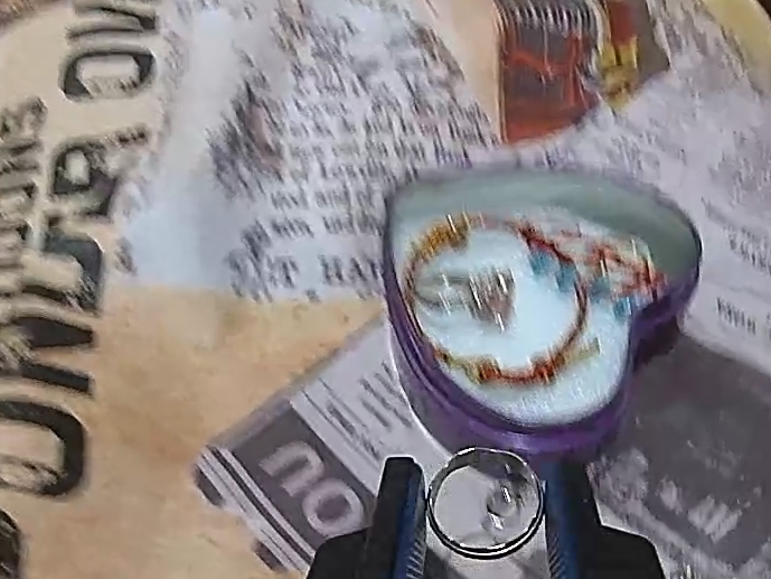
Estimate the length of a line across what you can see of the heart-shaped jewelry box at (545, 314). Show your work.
Real size ≈ 8.4 cm
Edges: (388, 314), (680, 314)
Size in the image = 680 - 388 = 292 px
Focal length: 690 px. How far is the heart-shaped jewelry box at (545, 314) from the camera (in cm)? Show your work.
Depth = focal length × real size / size in the image = 690 × 8.4 / 292 = 19.8 cm
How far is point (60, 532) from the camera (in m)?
0.133
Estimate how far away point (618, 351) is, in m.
0.184
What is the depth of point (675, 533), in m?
0.175
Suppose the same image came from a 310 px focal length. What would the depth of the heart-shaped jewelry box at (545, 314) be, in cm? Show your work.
Depth = focal length × real size / size in the image = 310 × 8.4 / 292 = 8.9 cm
